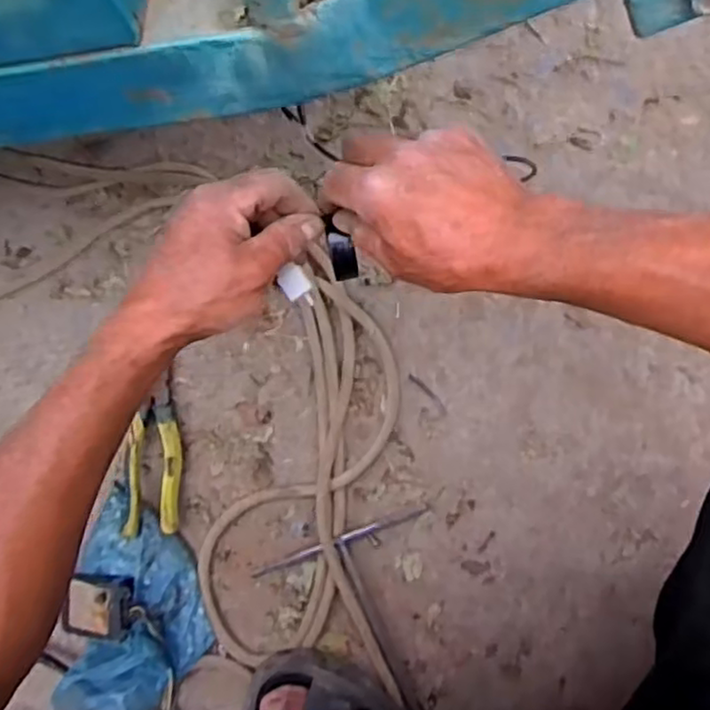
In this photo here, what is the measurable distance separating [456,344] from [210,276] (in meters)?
0.368

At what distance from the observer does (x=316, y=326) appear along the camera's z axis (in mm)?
712

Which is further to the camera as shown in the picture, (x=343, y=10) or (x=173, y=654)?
(x=173, y=654)

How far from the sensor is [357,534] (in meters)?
0.694

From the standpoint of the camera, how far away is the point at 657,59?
68.4cm

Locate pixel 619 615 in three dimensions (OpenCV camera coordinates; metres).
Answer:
(0.247, 0.243, 0.663)

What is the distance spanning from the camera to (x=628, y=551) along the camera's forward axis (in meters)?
0.660

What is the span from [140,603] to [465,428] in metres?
0.360

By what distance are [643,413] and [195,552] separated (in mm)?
458

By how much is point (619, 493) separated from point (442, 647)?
224mm

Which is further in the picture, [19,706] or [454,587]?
[19,706]

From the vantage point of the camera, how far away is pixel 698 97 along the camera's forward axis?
2.245 ft

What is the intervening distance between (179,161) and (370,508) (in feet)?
1.324

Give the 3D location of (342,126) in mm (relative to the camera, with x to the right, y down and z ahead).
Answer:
(-13, -239, 735)

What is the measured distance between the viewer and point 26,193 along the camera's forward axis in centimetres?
77.8

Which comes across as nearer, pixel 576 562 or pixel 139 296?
pixel 139 296

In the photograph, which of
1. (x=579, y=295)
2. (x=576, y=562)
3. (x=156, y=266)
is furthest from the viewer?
(x=576, y=562)

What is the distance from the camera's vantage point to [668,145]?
0.677 meters

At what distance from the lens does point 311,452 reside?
712 mm

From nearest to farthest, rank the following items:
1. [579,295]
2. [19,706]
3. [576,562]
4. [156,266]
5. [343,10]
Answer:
[343,10]
[579,295]
[156,266]
[576,562]
[19,706]

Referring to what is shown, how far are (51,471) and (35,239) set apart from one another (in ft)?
1.574

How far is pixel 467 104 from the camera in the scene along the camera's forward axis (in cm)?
72.1

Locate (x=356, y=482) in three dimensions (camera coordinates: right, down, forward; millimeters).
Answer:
(2, 125, 704)
